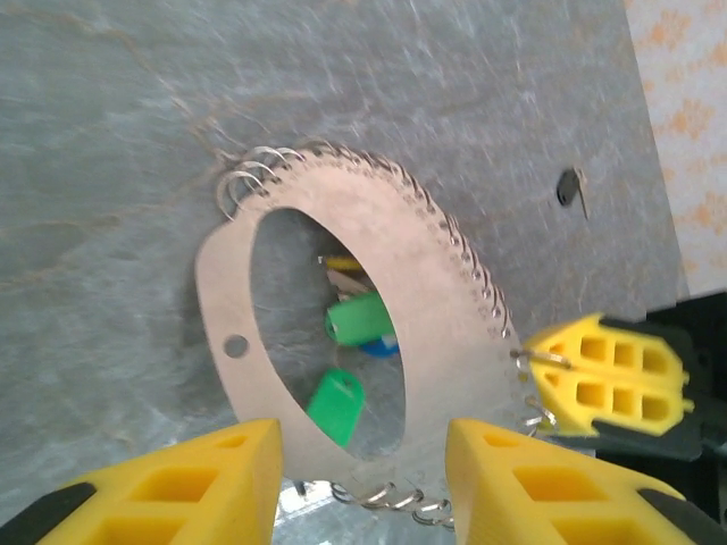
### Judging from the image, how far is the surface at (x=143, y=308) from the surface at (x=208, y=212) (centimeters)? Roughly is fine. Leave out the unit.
5

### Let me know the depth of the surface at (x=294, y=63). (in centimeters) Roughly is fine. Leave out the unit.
24

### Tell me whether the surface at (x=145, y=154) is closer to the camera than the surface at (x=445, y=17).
yes

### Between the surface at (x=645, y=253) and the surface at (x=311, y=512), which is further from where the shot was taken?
surface at (x=645, y=253)

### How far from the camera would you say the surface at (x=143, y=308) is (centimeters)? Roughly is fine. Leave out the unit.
17

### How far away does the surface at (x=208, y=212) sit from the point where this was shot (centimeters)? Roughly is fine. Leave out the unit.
19

